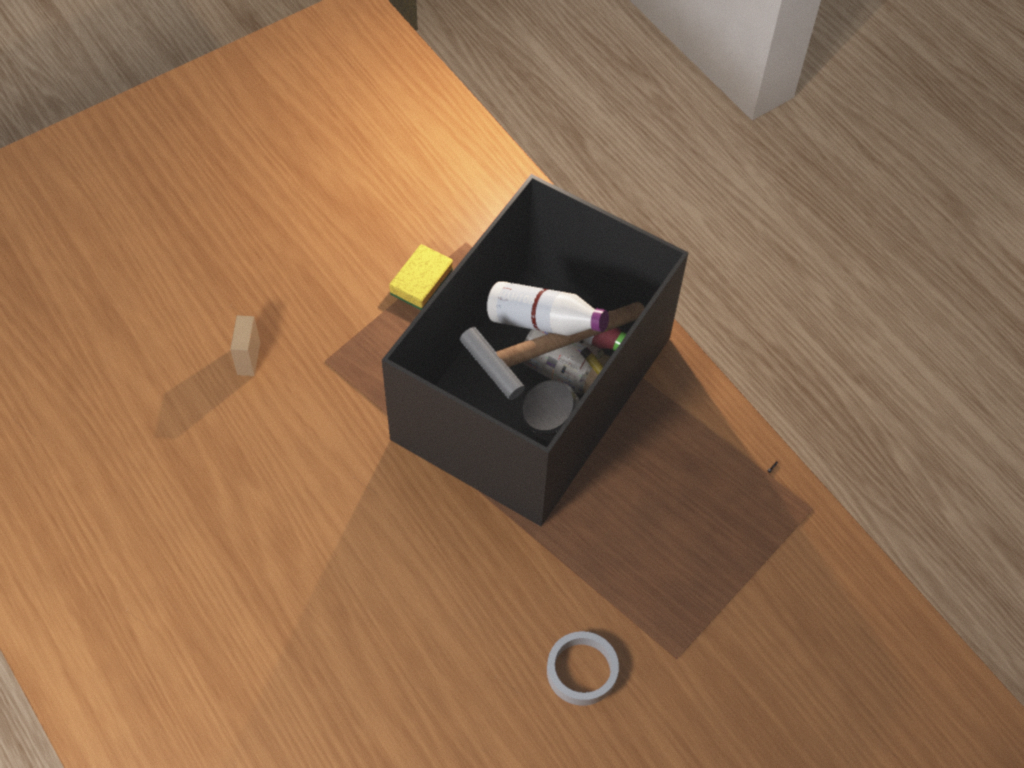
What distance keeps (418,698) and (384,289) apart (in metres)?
0.663

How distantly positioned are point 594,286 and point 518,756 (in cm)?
72.7

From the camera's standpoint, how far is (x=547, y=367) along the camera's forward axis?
6.824ft

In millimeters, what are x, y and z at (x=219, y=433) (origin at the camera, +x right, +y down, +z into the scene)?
(-428, 73, 2073)

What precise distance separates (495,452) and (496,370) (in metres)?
0.113

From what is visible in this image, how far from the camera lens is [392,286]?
7.156 feet

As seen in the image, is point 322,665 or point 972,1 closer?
point 322,665

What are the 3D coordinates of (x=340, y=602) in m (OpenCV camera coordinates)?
(-0.235, 0.300, 1.941)

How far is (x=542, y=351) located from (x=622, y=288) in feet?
0.813

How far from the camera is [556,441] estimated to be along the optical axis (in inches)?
71.86

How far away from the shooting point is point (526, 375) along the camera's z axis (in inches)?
83.86

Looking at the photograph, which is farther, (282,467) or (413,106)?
(413,106)

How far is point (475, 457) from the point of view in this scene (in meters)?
1.950

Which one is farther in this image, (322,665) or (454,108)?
(454,108)

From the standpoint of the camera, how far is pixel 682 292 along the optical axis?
3140 mm

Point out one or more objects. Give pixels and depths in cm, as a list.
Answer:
- hammer (533, 349): 193.1 cm
- sponge (421, 277): 218.9 cm

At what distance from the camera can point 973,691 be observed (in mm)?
1895

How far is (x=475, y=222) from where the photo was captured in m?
2.284
